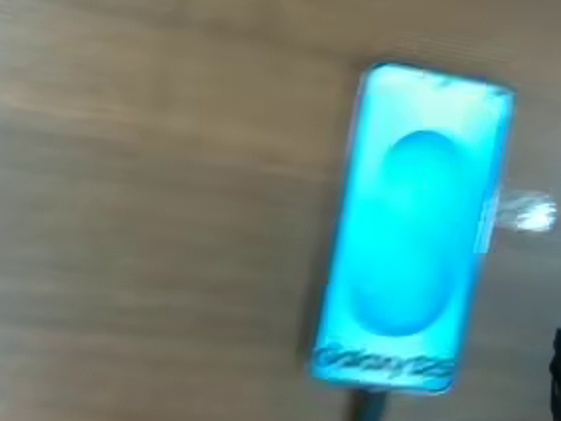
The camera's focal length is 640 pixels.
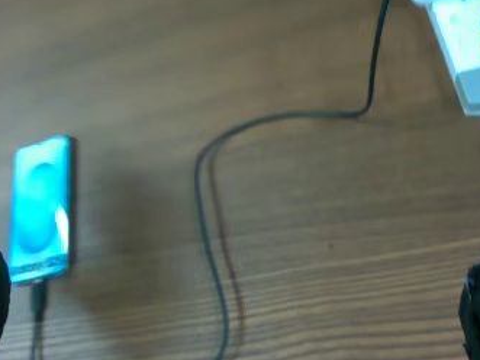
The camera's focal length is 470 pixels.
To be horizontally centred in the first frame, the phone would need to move left.
